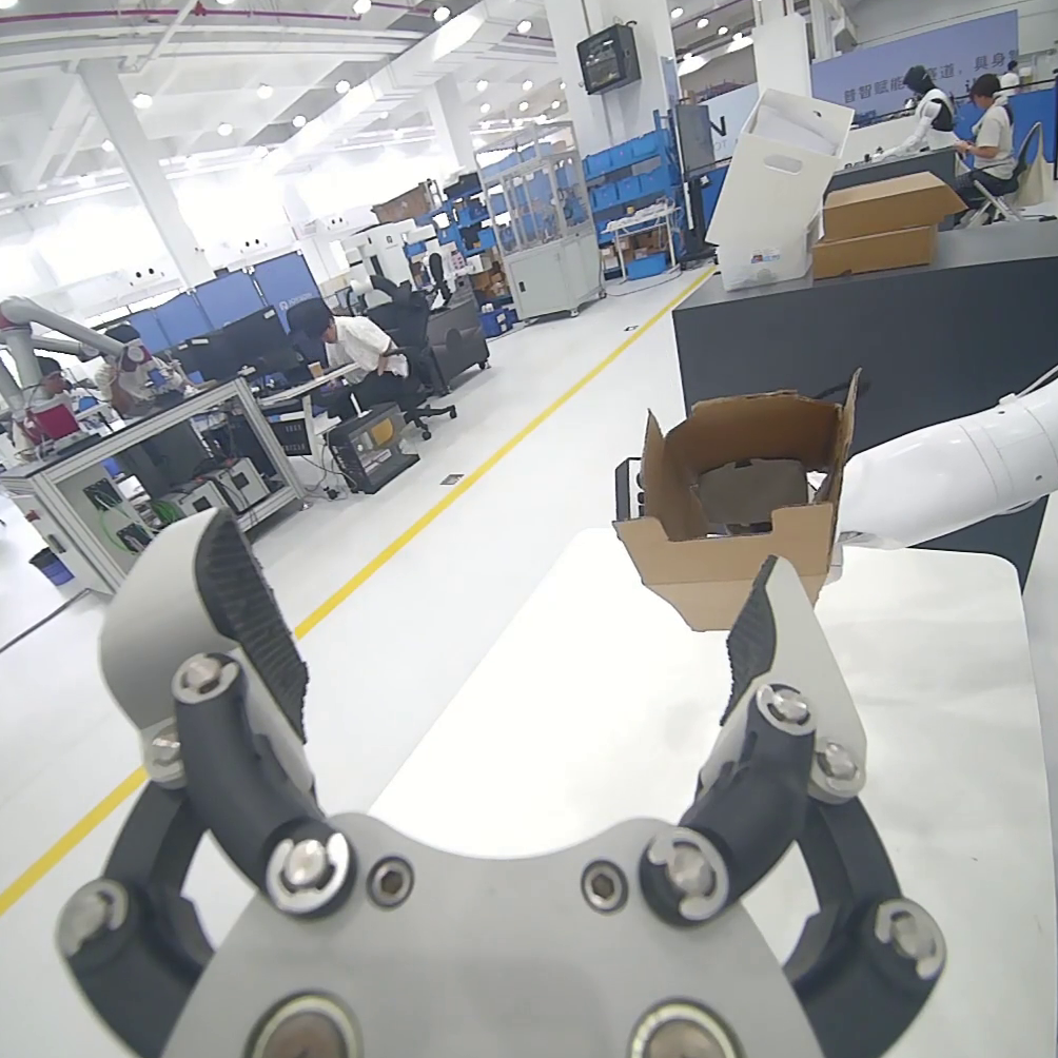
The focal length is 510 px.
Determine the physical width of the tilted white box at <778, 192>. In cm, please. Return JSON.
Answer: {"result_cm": 20.9}
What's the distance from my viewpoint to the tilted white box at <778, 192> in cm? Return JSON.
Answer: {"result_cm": 100.3}
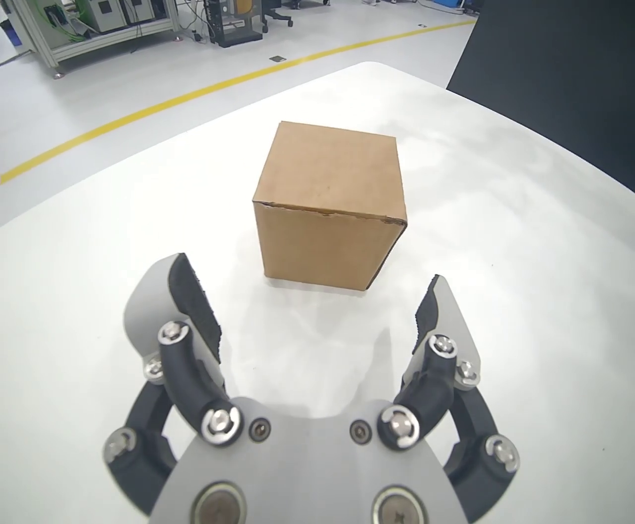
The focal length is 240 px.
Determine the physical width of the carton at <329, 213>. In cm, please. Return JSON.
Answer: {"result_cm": 8.1}
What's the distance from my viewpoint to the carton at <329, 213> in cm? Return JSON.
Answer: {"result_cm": 12.5}
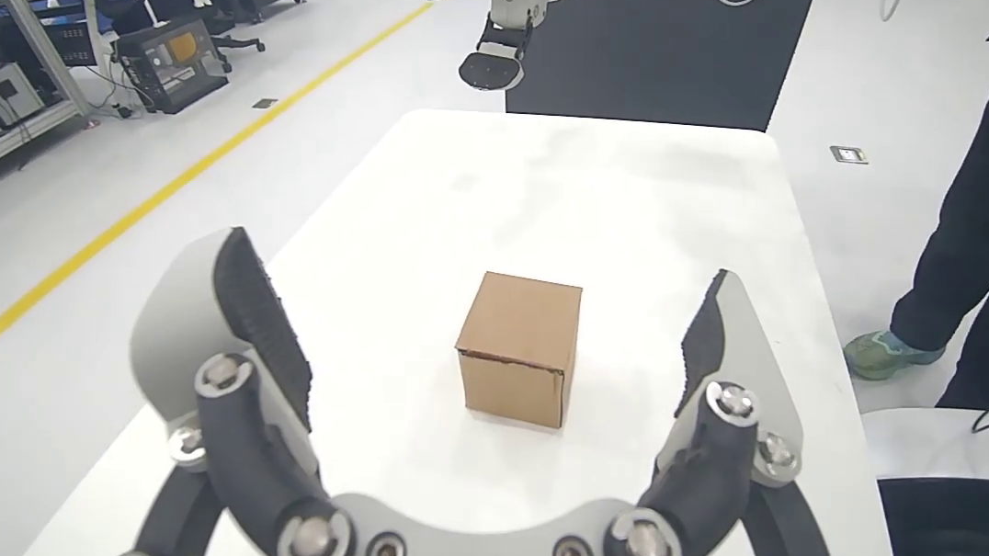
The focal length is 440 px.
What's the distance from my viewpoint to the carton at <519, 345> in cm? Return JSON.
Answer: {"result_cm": 31.4}
